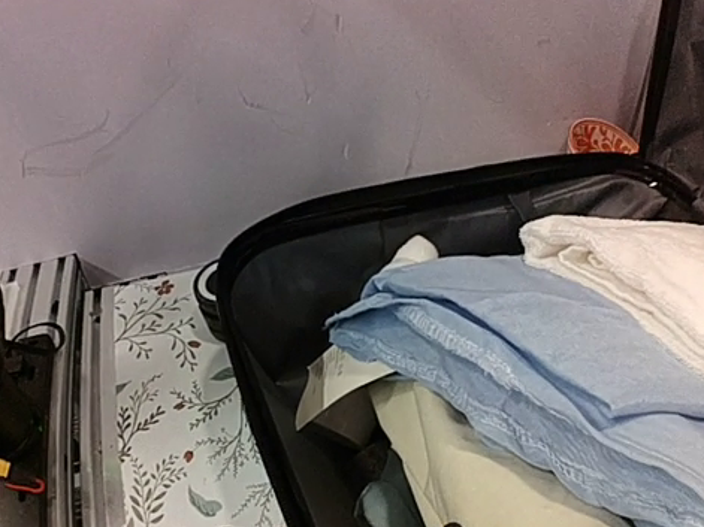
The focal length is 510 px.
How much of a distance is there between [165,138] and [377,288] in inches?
11.75

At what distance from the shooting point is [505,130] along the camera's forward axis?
57.9cm

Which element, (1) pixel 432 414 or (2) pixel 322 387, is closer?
(1) pixel 432 414

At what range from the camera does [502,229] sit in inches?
15.74

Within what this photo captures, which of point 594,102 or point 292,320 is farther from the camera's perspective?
point 594,102

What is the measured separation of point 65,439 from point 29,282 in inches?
8.19

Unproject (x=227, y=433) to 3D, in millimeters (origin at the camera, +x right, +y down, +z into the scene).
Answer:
(-86, 119, 335)

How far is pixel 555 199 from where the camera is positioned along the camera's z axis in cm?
41.0

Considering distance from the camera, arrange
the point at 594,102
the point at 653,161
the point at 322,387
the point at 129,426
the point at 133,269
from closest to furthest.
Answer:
the point at 322,387 < the point at 129,426 < the point at 653,161 < the point at 133,269 < the point at 594,102

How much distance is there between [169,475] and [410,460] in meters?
0.175

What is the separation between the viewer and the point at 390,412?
0.253 m

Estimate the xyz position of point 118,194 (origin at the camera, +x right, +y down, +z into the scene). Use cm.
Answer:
(-22.9, -7.0, 46.4)

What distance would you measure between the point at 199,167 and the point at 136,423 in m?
0.254

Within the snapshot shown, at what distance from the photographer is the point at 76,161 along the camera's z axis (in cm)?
42.8

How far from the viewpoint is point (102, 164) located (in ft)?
1.443

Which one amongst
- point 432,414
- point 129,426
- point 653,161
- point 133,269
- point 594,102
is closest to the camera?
point 432,414

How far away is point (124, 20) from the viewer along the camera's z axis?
1.213 feet

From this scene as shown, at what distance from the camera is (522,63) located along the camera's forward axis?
0.528 meters

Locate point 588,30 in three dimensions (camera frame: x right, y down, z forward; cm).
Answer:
(28.4, -28.2, 52.6)

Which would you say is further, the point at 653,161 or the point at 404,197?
the point at 653,161

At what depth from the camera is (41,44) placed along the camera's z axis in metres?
0.353

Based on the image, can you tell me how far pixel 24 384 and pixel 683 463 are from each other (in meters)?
0.427

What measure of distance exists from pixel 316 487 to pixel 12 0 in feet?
1.419
